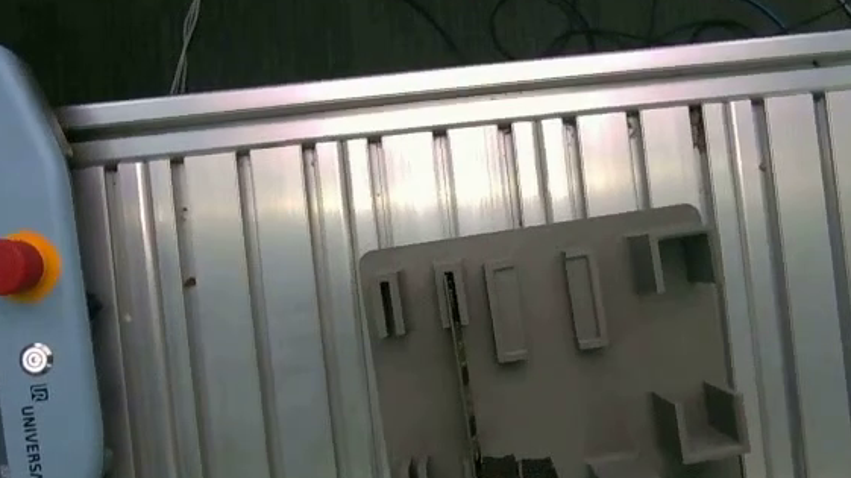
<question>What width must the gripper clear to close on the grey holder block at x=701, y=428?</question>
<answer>49 millimetres</answer>
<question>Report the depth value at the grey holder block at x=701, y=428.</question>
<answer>351 millimetres</answer>
